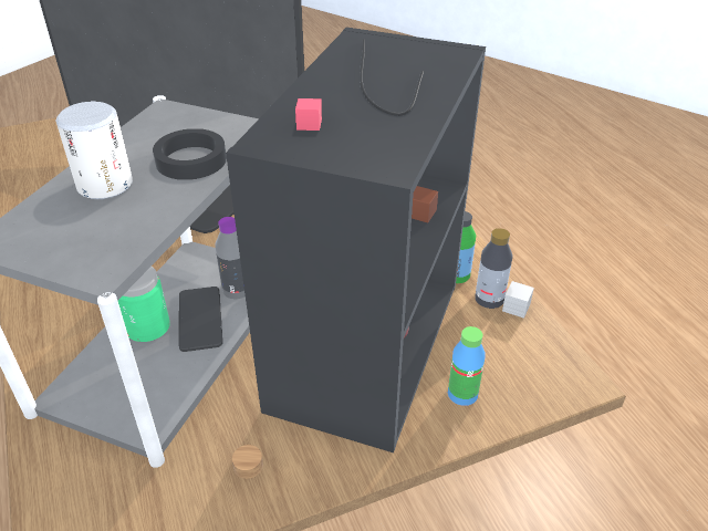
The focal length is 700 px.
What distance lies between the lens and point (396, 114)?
825 millimetres

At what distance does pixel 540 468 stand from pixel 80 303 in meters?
1.195

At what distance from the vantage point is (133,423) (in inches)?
40.23

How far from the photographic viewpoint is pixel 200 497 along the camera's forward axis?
0.948 meters

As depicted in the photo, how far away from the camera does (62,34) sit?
53.84 inches

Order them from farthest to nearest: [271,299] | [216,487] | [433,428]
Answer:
[433,428] > [216,487] > [271,299]

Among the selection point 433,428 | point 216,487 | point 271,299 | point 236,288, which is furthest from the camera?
point 236,288

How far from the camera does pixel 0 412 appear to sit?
1.921 meters

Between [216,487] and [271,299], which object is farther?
[216,487]

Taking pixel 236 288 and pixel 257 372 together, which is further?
pixel 236 288

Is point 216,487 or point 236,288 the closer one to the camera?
point 216,487

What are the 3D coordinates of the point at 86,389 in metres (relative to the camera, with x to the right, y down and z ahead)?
(-0.408, 0.190, 1.069)

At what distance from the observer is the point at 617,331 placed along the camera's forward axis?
2.160 meters

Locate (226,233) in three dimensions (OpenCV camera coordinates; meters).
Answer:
(-0.210, -0.052, 1.149)

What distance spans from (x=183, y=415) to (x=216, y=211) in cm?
52.1

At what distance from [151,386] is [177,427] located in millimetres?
89

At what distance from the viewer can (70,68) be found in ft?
4.639

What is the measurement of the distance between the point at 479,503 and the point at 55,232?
124.3cm

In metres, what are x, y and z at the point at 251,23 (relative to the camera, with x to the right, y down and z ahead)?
(-0.167, -0.394, 1.139)

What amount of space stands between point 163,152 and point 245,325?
0.329 metres

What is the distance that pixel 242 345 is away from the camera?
1.162 meters

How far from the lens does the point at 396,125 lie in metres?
0.810

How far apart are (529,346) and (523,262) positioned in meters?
1.293
